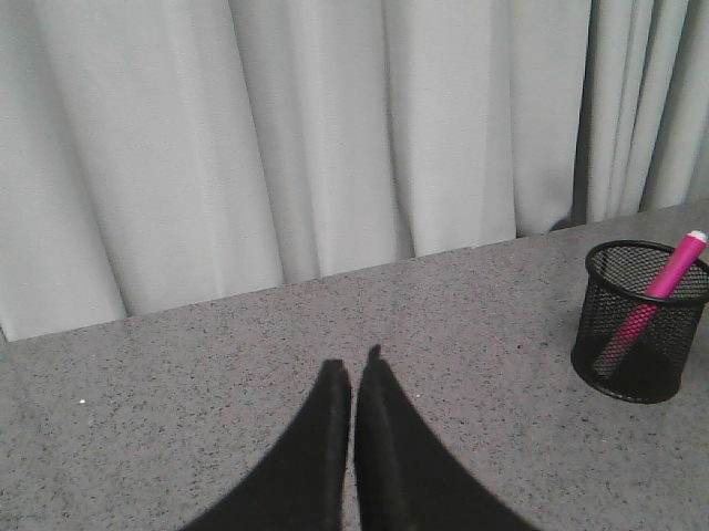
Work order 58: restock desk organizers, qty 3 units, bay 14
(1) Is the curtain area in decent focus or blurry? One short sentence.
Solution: The curtain looks reasonably sharp, with its folds clearly visible.
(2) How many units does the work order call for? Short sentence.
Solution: The work order calls for 3 units.
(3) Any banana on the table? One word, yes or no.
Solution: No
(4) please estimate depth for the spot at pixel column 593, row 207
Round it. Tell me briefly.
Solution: Somewhere near 70 cm.
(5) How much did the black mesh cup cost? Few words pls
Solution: Can't tell from the photo
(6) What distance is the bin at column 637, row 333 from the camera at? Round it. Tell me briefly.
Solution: I'd estimate 39 cm.
